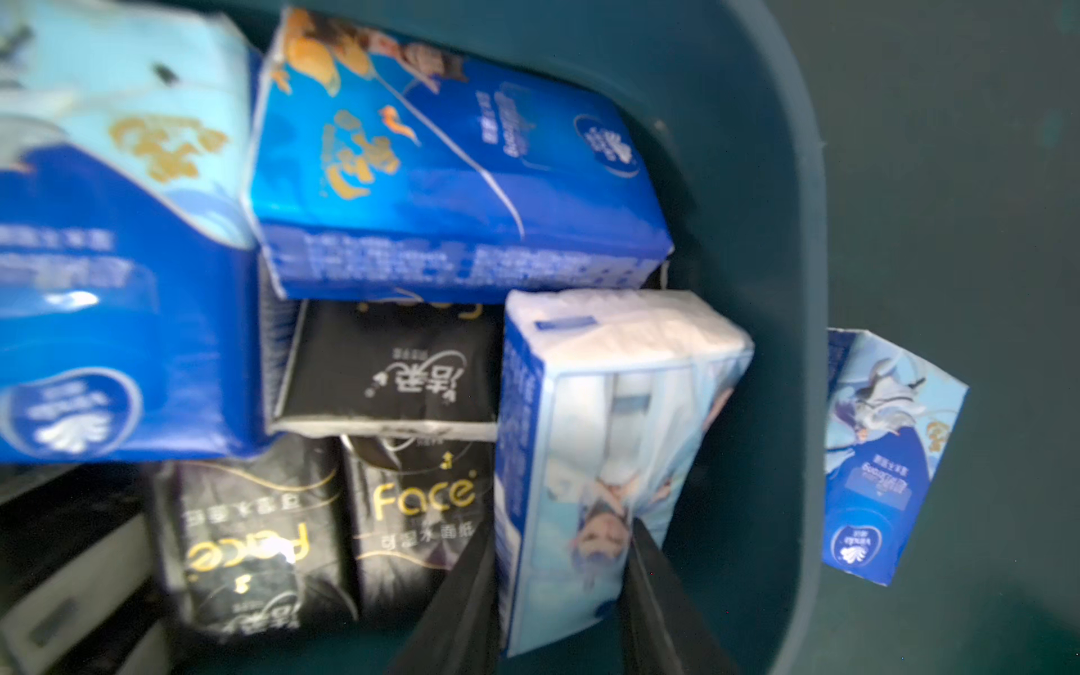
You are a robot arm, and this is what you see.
> Should I tell a person facing the camera to turn to their left from the blue-white tissue pack @ x=624, y=367 to find the light-blue pack @ x=451, y=179?
no
> If this shot were displayed mirrored, like a selfie preview, is the light-blue pack @ x=451, y=179 on the right or left of the blue-white tissue pack @ x=624, y=367?
right
